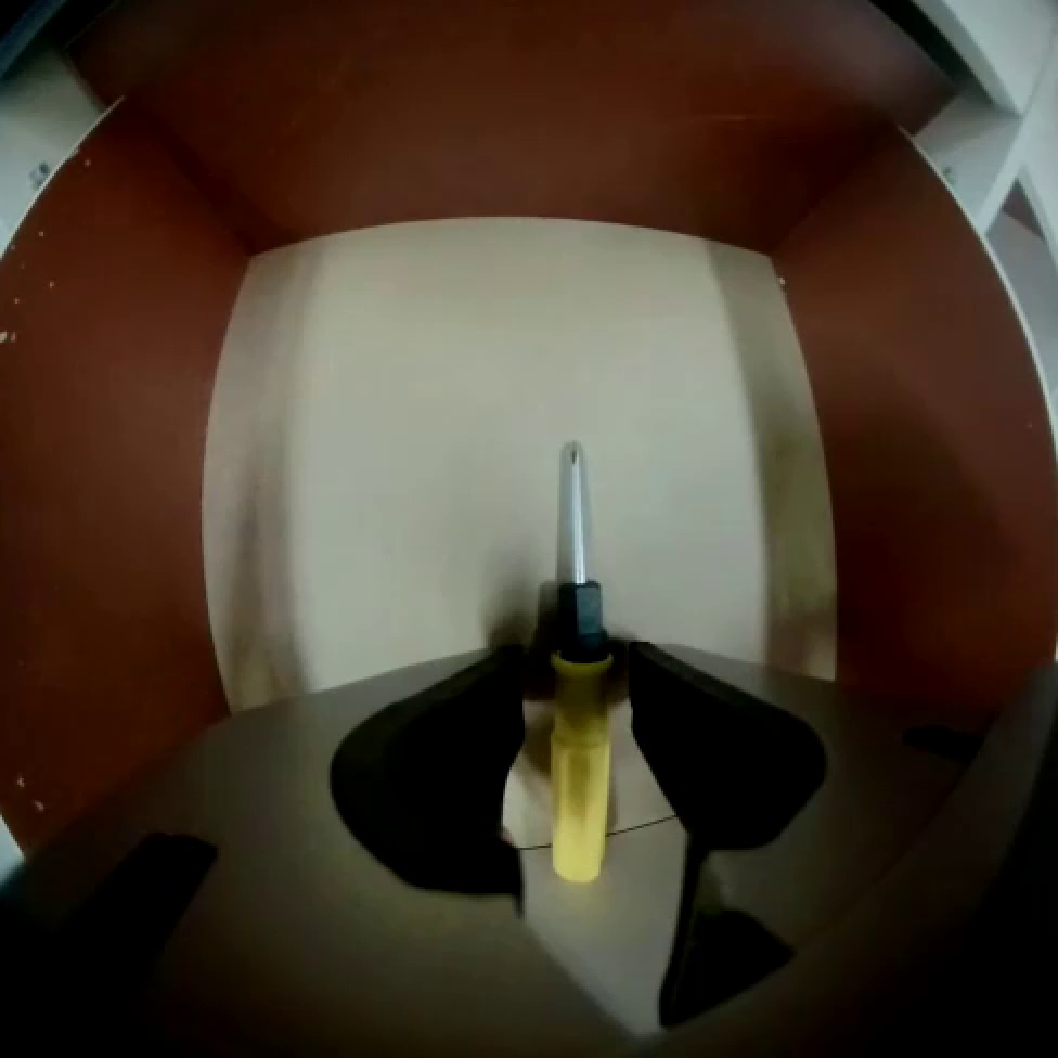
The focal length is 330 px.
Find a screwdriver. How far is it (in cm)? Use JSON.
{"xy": [584, 660], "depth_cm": 9.6}
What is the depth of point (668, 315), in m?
0.12
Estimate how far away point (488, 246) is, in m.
0.11
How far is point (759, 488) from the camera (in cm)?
12.2
